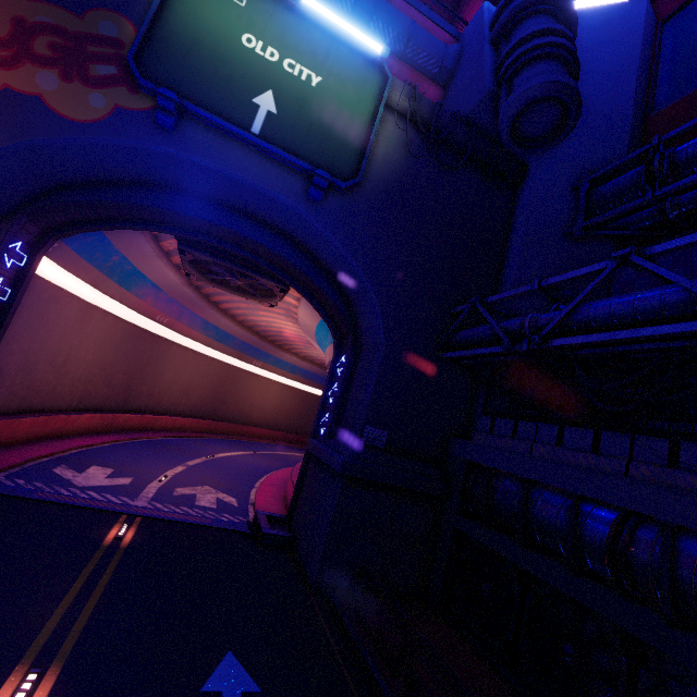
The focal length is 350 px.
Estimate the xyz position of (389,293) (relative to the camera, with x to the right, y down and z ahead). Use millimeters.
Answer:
(1570, -2114, 13398)

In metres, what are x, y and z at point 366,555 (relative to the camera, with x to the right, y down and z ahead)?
(0.60, 6.96, 11.70)

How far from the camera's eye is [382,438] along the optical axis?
503 inches

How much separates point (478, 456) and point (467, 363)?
3543 millimetres

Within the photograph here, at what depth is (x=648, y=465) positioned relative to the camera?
25.0 ft

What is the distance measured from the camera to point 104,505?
12.7m

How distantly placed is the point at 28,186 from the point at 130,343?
15.4 metres

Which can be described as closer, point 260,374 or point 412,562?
point 412,562

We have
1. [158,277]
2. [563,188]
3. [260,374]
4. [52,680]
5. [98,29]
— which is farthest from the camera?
[260,374]

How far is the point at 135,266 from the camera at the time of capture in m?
19.9

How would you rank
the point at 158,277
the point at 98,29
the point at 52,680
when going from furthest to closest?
the point at 158,277 > the point at 98,29 > the point at 52,680

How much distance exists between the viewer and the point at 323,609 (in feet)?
33.3

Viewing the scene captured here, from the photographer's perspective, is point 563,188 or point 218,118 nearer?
point 218,118

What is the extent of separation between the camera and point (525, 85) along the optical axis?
39.0 ft

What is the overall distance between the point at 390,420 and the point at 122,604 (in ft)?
29.4

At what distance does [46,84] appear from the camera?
10008mm

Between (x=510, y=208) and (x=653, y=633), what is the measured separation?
1525 cm

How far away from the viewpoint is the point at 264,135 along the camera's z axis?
11516 millimetres

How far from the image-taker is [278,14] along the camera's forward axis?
39.7 ft

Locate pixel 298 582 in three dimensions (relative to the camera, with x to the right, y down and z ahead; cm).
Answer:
(-161, 758, 1130)

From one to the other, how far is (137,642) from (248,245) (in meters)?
13.6

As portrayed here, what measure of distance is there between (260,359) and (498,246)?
32.6m

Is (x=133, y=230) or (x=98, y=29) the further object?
(x=133, y=230)
